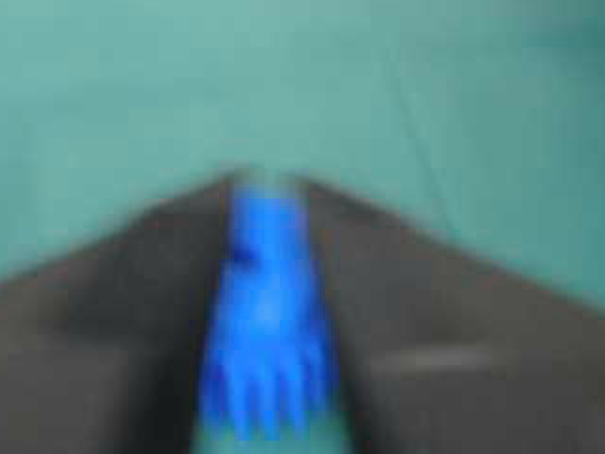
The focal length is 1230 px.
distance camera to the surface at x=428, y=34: 56.9 centimetres
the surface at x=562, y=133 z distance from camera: 51.7 centimetres
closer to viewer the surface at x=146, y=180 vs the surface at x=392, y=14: The surface at x=146, y=180
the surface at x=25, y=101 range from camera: 53.8 centimetres
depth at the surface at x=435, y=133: 51.8 centimetres
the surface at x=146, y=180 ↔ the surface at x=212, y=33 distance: 10.5 centimetres
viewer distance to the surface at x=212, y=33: 57.2 centimetres
